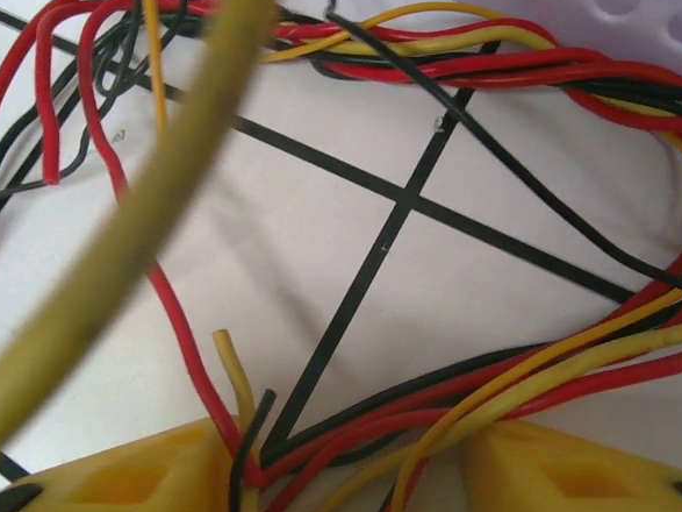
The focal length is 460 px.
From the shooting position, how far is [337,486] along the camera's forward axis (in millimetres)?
94

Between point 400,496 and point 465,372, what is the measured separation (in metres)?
0.03

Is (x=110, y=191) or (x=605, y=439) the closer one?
(x=605, y=439)

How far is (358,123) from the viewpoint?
0.384ft

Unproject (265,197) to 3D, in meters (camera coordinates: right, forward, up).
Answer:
(-0.019, 0.115, 0.015)

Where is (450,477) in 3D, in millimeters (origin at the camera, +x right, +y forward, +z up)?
(22, 92, -45)

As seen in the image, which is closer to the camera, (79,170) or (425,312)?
(425,312)

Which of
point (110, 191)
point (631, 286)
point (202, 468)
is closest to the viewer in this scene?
point (202, 468)

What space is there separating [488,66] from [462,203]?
35 mm

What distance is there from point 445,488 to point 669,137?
0.09 m

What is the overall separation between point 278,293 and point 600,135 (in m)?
0.08

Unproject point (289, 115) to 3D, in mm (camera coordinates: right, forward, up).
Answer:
(-13, 121, 37)

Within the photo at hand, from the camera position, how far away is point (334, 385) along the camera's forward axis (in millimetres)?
100

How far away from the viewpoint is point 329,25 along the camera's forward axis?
122 mm

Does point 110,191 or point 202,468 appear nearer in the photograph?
point 202,468

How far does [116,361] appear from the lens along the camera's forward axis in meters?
0.11

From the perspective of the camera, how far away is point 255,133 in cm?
12.1

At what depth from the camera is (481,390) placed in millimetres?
92

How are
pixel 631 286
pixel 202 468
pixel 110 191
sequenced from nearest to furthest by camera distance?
pixel 202 468, pixel 631 286, pixel 110 191

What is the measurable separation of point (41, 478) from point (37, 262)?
71 mm

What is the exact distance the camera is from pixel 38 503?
6.0 cm

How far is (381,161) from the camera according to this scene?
113 mm

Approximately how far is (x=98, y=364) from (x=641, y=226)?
129mm
